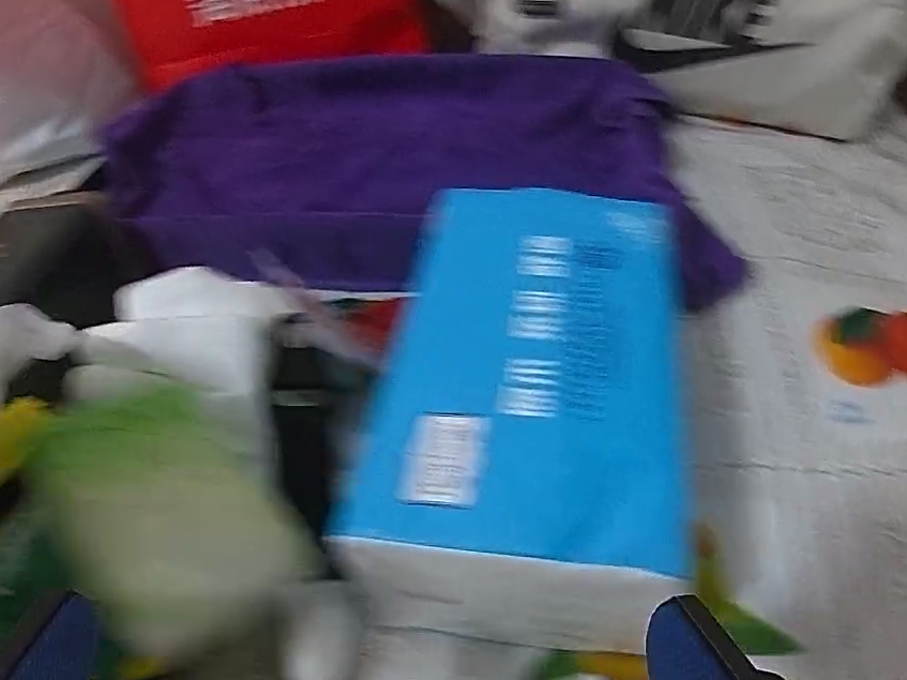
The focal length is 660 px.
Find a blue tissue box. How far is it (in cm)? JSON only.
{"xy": [514, 499], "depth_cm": 15.6}
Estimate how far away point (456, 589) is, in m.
0.167
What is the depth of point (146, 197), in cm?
39.1
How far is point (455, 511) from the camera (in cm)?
15.7
